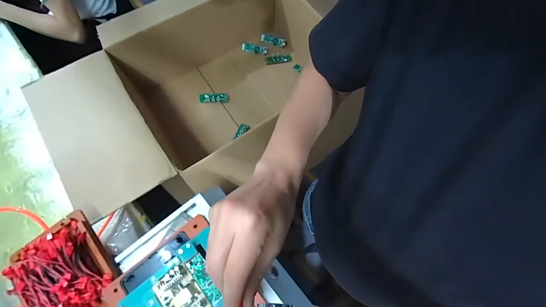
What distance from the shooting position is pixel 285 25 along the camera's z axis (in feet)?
3.181

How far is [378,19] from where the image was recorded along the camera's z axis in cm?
25.7

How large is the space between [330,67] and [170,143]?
618 mm

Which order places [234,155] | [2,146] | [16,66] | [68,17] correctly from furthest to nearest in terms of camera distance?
[68,17] → [16,66] → [2,146] → [234,155]

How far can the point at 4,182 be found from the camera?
694 mm

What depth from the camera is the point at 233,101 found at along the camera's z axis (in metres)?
0.937

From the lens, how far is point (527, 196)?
190 mm

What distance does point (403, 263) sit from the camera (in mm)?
284

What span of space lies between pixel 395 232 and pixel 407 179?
0.069 meters

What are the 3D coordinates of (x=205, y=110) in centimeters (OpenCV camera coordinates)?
(-24.5, -15.8, 90.7)

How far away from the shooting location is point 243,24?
0.925m

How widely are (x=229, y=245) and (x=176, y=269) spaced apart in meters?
0.259

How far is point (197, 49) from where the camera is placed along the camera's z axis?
961 millimetres

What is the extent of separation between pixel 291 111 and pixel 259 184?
14.0cm

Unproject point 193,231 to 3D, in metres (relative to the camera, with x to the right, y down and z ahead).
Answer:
(-0.143, 0.141, 0.447)

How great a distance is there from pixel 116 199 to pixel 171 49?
1.955 feet

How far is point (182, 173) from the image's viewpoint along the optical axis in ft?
1.937

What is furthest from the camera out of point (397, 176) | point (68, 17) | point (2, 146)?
point (68, 17)

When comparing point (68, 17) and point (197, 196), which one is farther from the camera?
point (68, 17)

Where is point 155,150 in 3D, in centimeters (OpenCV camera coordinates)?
(-28.6, -0.8, 60.5)

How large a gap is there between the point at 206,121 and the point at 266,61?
33.5 centimetres

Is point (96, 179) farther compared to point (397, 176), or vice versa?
point (96, 179)

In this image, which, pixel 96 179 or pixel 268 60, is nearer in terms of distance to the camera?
pixel 96 179
